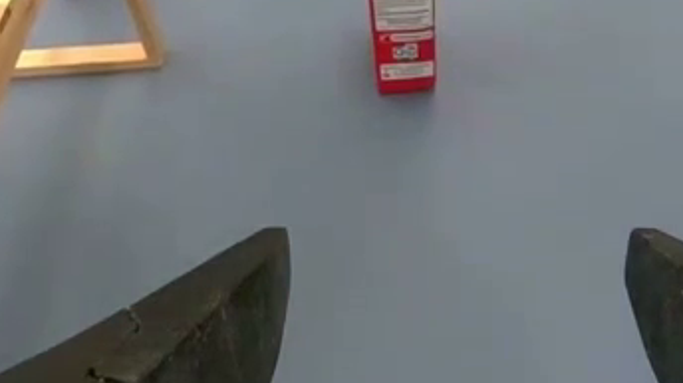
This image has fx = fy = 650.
Distance of point x=419, y=165 from the lens?
Around 16.3 inches.
Distance of point x=40, y=189 from the lens?
Around 16.6 inches.
Distance of point x=213, y=370 from the lens?
Around 3.0 inches.
Distance of point x=682, y=10 from the lens?
Around 19.2 inches.
Distance of point x=20, y=127 from the lens?
Around 17.9 inches.
Distance of point x=435, y=330 from the lens?
Around 13.6 inches.
